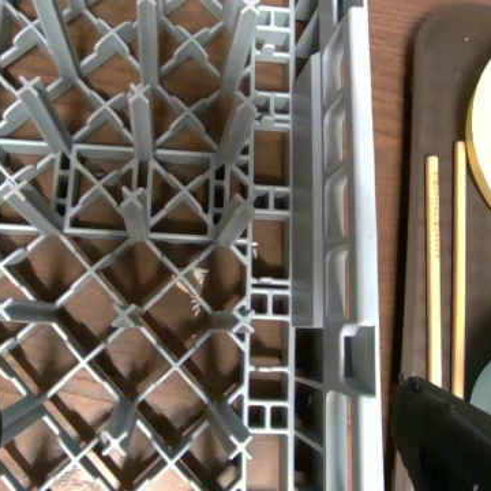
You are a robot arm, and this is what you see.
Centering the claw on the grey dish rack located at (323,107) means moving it 0.075 meters right and 0.033 meters up.
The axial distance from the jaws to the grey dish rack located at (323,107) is 0.190 meters.
